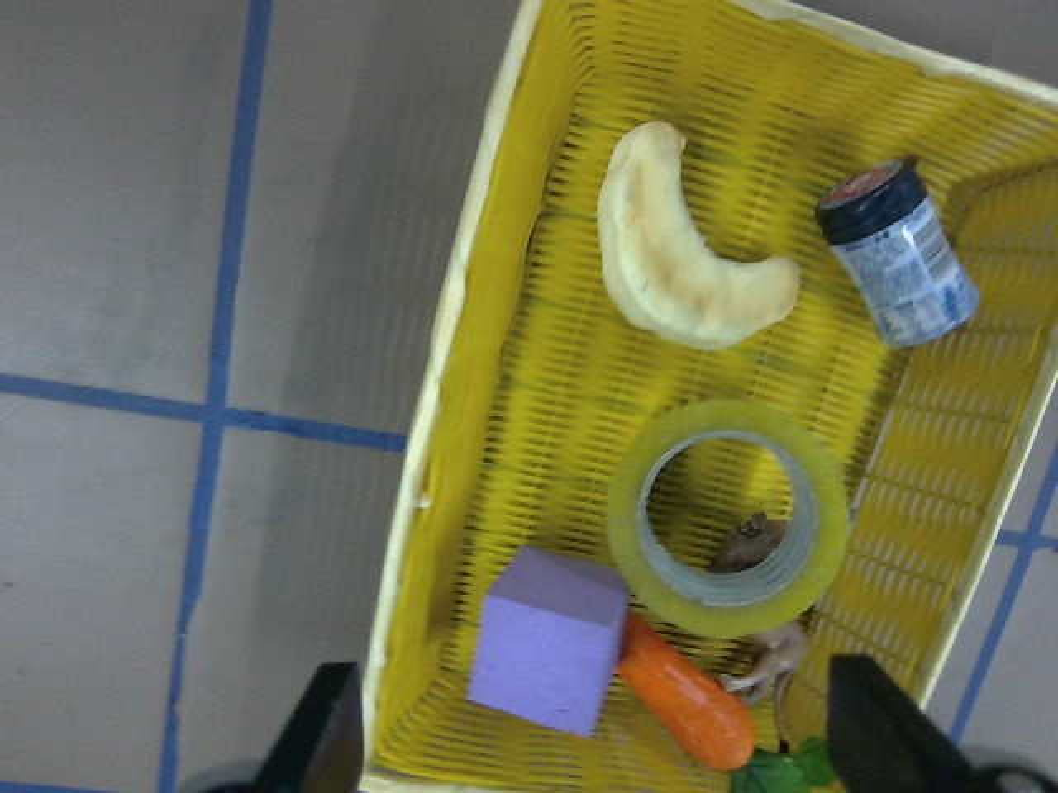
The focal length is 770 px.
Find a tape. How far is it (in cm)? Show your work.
Pixel: (766, 595)
Opposite edges: (609, 518), (848, 518)
Size in pixels = 848 - 609 = 239 px
True size ≈ 10.8 cm
Depth = focal length * true size / size in pixels = 770 * 10.8 / 239 = 34.8 cm
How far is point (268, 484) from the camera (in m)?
0.400
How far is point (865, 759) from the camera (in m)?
0.129
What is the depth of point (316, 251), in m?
0.373
